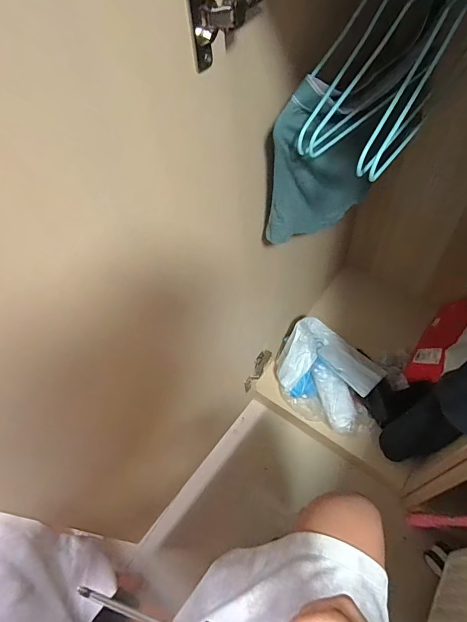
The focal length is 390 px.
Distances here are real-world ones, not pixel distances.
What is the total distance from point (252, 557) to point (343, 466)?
49.8 cm

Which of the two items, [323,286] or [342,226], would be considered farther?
[323,286]

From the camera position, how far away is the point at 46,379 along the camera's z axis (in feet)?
1.439

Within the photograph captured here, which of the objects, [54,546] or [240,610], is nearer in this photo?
[240,610]

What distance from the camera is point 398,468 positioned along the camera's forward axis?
0.838 metres

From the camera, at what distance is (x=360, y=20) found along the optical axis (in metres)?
0.438

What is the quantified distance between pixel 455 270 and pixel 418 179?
0.250m

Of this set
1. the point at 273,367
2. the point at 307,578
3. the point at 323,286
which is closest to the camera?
the point at 307,578

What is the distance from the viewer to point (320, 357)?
0.975 meters

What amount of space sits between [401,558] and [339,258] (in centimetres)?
72.7

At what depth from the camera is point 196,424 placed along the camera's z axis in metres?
0.795

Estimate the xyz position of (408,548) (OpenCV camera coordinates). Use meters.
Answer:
(0.366, 0.496, 0.829)

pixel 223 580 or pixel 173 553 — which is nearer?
pixel 223 580

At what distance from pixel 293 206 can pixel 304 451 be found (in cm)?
63.6

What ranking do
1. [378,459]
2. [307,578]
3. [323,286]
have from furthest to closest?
1. [323,286]
2. [378,459]
3. [307,578]

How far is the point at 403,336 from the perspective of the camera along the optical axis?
1115 mm

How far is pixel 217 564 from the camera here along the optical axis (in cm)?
51.6

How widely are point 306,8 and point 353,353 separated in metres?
0.709

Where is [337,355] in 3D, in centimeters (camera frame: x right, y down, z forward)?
(25.6, 10.8, 95.6)

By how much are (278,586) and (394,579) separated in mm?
564

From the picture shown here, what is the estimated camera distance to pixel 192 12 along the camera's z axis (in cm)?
29.5

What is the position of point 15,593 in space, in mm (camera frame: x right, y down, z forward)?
(-236, 306, 439)

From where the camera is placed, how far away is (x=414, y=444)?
2.488ft
